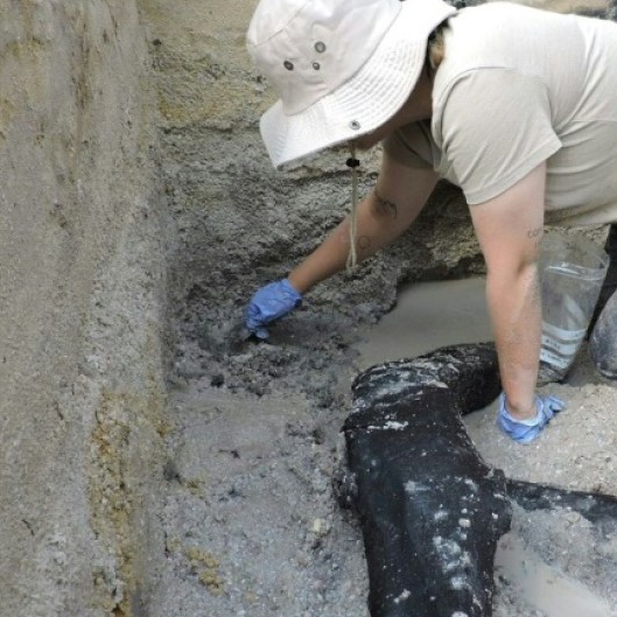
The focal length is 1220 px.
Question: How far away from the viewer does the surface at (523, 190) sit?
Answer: about 1800mm

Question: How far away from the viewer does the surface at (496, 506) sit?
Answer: about 1665mm

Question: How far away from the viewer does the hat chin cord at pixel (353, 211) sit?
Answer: about 1951mm

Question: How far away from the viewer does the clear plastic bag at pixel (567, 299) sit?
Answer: about 2270mm

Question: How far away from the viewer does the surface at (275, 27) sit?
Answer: about 1695mm

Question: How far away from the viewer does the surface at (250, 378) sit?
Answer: about 2124mm

